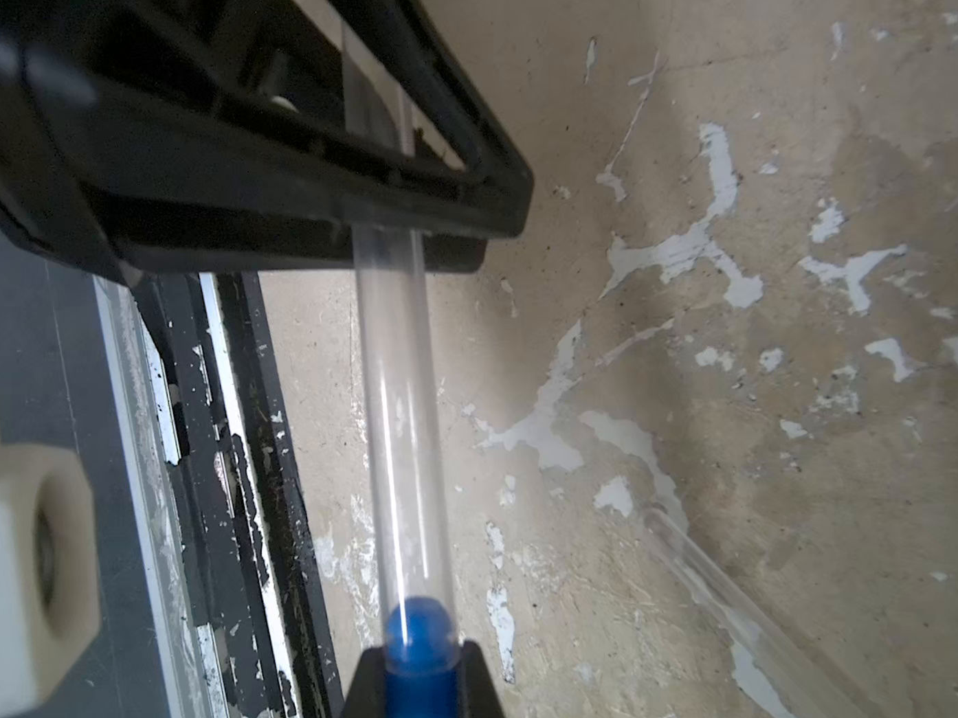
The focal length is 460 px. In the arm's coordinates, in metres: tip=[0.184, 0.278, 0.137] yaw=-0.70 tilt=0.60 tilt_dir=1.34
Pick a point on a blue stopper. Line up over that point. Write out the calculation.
Blue stopper: at (420, 706)
Where the gripper would land: (416, 673)
Offset right in the image ≈ 0.005 m
Offset up in the image ≈ 0.000 m
Image right, in the arm's axes = (cos(yaw), sin(yaw)) = (cos(-0.70), sin(-0.70)) = (0.765, -0.644)
Image up, in the arm's axes = (-sin(yaw), cos(yaw)) = (0.644, 0.765)
Move = offset right · image right + offset up · image up = 0.005 · (0.765, -0.644) + 0.000 · (0.644, 0.765) = (0.004, -0.003) m
New position = tip + move = (0.184, 0.278) + (0.004, -0.003) = (0.188, 0.275) m
Length of the move = √(0.004² + (-0.003)²) = 0.005 m
Lined up to begin with (within 0.02 m)? 0.005 < 0.02, so yes
